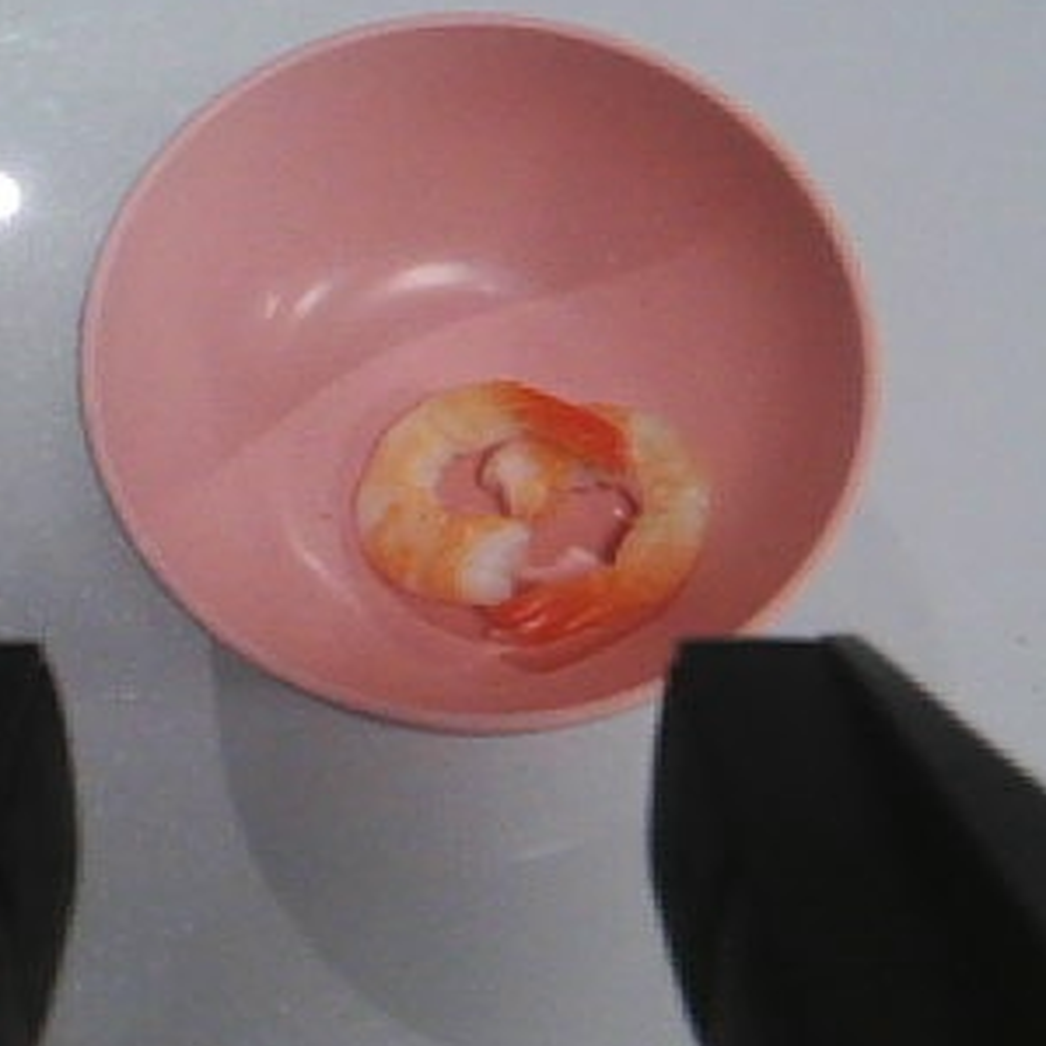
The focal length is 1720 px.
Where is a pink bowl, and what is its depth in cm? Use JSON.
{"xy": [428, 204], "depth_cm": 34.2}
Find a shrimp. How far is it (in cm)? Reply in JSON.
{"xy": [446, 554], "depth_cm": 32.1}
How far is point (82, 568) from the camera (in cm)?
33.8
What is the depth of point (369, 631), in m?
0.317
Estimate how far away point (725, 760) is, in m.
0.099
